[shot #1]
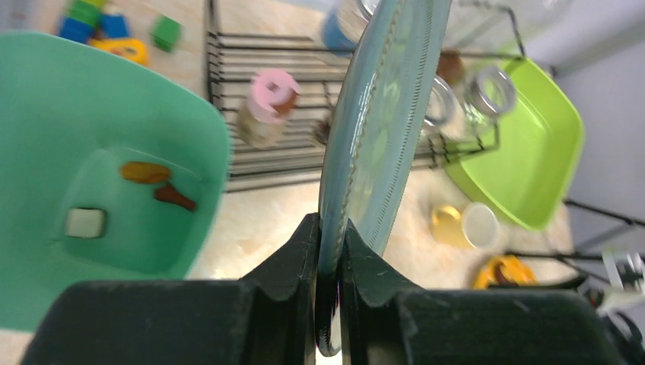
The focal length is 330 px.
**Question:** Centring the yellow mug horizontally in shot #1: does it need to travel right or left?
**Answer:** left

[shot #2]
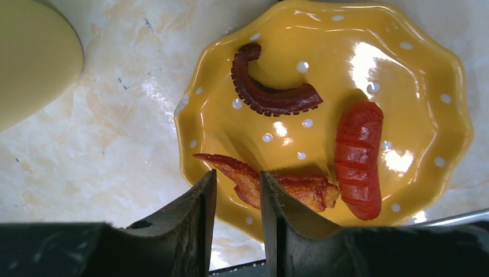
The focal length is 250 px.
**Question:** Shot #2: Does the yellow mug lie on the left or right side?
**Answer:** left

